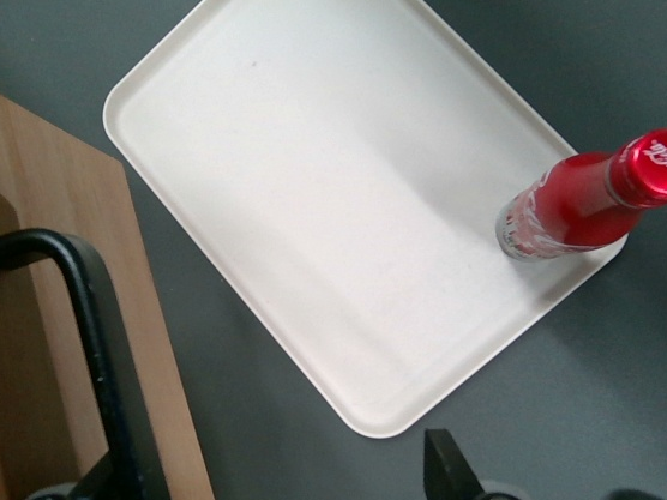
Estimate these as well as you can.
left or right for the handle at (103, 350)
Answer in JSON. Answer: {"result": "left"}
